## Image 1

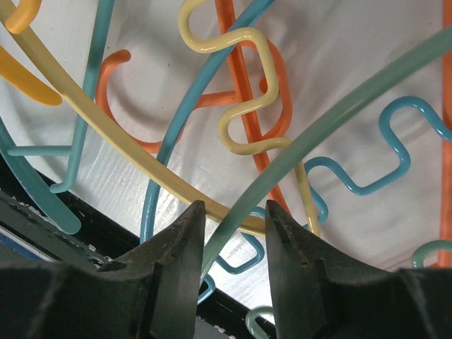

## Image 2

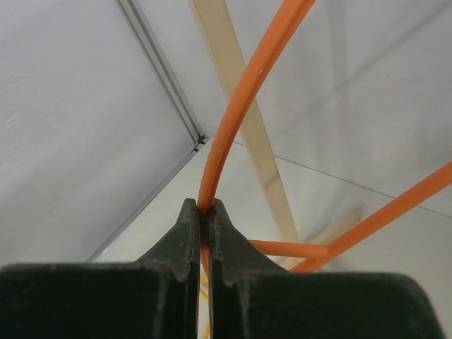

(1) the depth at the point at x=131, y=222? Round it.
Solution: About 29 inches
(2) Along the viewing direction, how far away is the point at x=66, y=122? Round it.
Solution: About 24 inches
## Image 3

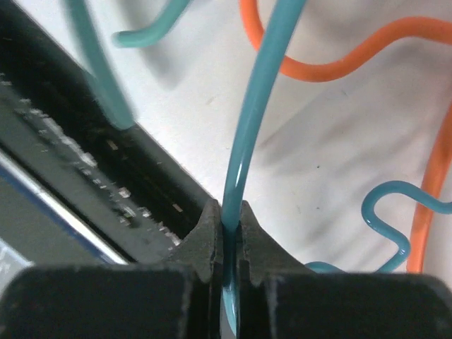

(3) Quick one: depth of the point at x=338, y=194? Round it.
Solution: About 6 inches
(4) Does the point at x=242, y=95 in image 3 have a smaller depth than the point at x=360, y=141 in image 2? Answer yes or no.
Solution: Yes
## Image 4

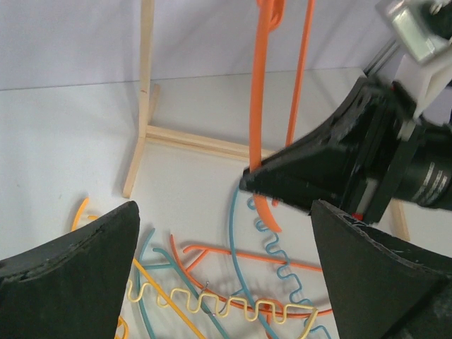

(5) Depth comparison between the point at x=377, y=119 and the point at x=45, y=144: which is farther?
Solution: The point at x=45, y=144
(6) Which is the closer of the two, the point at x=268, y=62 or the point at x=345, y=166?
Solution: The point at x=345, y=166
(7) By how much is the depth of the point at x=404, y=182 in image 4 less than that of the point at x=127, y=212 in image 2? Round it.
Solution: 24 inches
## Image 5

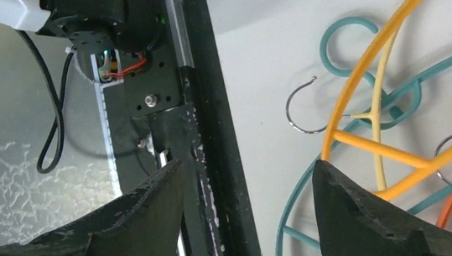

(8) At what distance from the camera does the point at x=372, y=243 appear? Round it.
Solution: About 3 inches
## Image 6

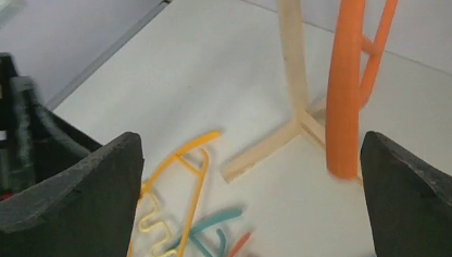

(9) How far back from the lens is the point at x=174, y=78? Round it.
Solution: About 31 inches
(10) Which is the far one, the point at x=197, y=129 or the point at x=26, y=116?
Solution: The point at x=197, y=129
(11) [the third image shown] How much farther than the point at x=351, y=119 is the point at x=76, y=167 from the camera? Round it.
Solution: About 2 inches
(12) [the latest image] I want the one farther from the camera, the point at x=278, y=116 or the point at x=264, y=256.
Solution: The point at x=278, y=116
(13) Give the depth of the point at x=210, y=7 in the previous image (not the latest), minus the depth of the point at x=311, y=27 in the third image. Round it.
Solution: 11 inches
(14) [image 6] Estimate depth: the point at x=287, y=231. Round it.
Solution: About 24 inches
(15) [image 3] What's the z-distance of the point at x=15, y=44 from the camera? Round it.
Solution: About 7 inches
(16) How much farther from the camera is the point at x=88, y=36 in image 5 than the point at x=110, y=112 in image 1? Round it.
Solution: 5 inches
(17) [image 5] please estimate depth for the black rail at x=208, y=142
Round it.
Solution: About 16 inches
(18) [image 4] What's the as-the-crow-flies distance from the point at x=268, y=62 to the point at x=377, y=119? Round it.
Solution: About 26 inches
